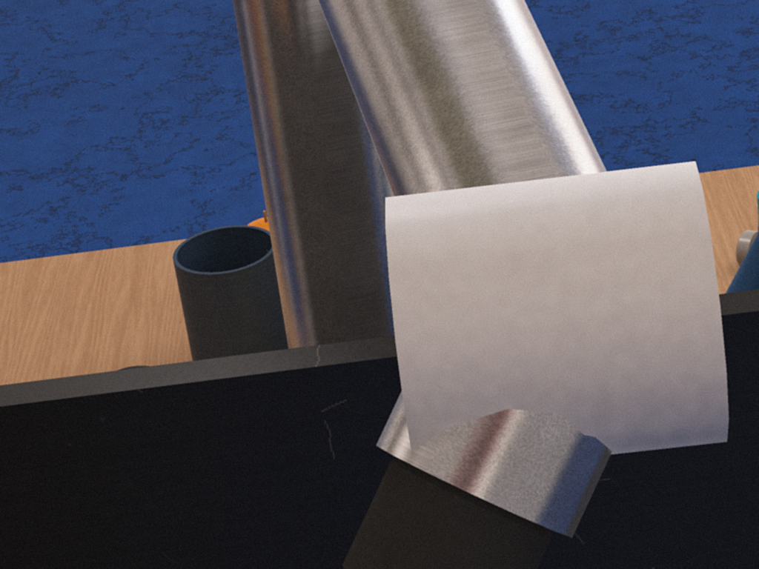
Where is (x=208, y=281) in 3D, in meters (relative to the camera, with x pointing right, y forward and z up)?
(-0.130, 1.829, 0.003)

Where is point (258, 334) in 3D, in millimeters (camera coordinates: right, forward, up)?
(-93, 1854, -39)

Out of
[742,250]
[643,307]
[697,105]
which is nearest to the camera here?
[643,307]

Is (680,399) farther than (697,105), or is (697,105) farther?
(697,105)

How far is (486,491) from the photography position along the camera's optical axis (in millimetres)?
842

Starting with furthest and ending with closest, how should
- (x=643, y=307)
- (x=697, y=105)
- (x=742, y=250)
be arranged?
(x=697, y=105)
(x=742, y=250)
(x=643, y=307)

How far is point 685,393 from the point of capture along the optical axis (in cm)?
83.9

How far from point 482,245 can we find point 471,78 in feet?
0.325

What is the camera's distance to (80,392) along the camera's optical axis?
1.106 meters

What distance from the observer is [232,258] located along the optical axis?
1906 millimetres

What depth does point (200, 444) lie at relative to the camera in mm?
1116

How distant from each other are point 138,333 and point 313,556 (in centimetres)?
85.8

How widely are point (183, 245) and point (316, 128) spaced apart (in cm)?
57.7

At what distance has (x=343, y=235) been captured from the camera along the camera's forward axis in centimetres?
134.1

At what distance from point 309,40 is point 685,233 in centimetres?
49.5

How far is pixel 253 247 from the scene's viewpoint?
1.896m

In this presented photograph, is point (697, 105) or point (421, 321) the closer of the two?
point (421, 321)

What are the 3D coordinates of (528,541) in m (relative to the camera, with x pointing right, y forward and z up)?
(0.053, 0.858, -0.092)

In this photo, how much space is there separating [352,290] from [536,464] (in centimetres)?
51.9

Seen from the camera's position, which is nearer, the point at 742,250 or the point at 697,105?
the point at 742,250

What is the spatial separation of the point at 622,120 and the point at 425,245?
336.4 centimetres

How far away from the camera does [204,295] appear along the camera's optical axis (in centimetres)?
183.7

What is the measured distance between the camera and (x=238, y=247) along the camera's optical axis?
6.237ft
